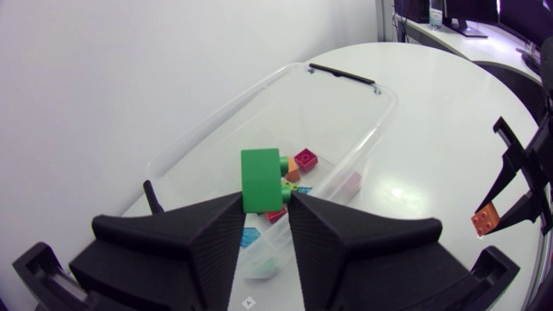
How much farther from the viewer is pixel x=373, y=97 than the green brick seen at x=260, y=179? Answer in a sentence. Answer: Relative to the green brick seen at x=260, y=179, pixel x=373, y=97 is further back by 13.1 cm.
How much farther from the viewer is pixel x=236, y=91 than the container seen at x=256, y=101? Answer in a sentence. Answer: Relative to the container seen at x=256, y=101, pixel x=236, y=91 is further back by 26.7 cm.
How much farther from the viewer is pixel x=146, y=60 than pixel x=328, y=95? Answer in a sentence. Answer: Relative to pixel x=328, y=95, pixel x=146, y=60 is further back by 5.6 cm.
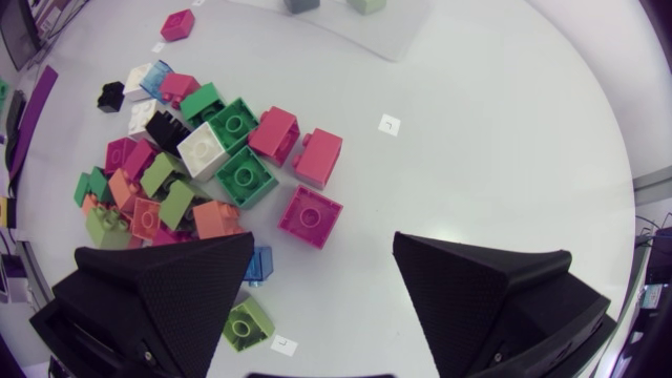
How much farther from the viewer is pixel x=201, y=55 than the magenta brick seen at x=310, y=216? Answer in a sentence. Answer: Relative to the magenta brick seen at x=310, y=216, pixel x=201, y=55 is further back by 4.7 cm.
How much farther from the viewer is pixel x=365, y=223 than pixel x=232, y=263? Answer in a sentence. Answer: Relative to pixel x=232, y=263, pixel x=365, y=223 is further back by 8.6 cm.
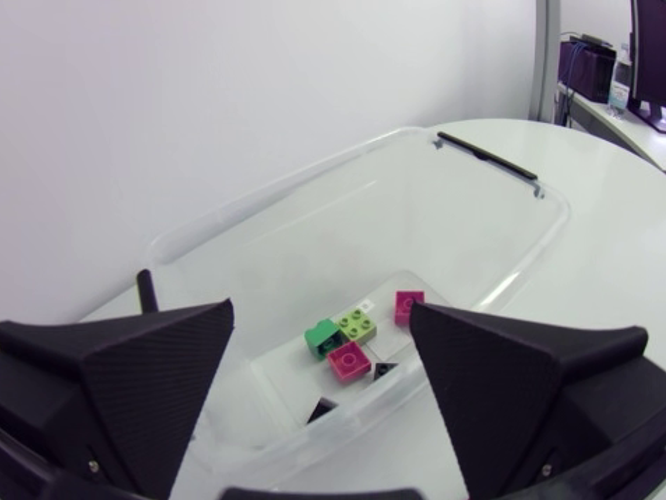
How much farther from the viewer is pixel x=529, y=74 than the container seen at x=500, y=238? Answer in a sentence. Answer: Relative to the container seen at x=500, y=238, pixel x=529, y=74 is further back by 77.1 cm.
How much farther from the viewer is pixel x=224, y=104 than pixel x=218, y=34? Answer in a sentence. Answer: Relative to pixel x=218, y=34, pixel x=224, y=104 is further back by 6.3 cm.
